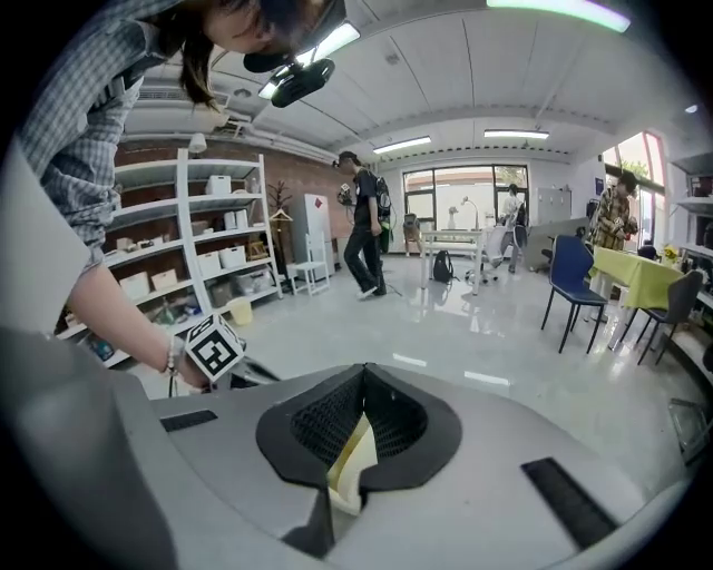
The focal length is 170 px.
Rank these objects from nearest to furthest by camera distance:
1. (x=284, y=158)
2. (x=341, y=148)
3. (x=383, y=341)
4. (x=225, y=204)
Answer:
1. (x=383, y=341)
2. (x=225, y=204)
3. (x=284, y=158)
4. (x=341, y=148)

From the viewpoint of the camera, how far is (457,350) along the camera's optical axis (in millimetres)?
1093

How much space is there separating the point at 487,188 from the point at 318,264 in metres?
4.57

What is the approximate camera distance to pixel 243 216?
1.77m

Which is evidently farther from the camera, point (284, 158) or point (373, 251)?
point (284, 158)

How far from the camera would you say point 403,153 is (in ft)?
12.28

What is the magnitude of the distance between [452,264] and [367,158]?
360.8 cm

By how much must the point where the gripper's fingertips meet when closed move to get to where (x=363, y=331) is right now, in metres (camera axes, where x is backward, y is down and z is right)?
(-1.342, 0.351, -0.009)

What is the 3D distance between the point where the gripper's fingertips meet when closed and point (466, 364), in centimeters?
117.2

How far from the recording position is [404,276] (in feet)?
9.62

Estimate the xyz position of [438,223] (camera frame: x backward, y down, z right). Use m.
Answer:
(-4.448, -1.775, 2.077)

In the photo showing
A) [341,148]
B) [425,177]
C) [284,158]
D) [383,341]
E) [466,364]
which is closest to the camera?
[466,364]

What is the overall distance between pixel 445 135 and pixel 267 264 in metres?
4.26

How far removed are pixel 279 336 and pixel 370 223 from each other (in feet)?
4.71

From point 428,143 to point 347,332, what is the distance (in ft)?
14.47

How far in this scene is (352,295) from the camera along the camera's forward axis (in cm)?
225.7

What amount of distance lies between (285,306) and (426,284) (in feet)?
6.57

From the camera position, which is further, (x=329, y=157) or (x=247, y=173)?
(x=329, y=157)

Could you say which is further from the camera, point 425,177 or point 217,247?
point 425,177

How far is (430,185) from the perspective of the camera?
4.20 metres

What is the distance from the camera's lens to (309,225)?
2.60 meters

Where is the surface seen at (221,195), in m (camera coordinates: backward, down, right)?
(-1.421, -1.012, -1.623)

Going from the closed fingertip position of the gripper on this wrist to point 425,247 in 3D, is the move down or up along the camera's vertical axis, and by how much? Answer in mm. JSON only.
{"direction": "up", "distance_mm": 546}

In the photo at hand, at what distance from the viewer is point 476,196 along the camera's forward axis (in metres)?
3.69

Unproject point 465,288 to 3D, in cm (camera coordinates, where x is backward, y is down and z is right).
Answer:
(-215.4, 5.1, 138.3)

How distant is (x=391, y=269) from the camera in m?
3.44

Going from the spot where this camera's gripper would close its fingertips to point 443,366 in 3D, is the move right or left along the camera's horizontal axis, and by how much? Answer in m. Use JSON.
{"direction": "right", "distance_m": 0.511}
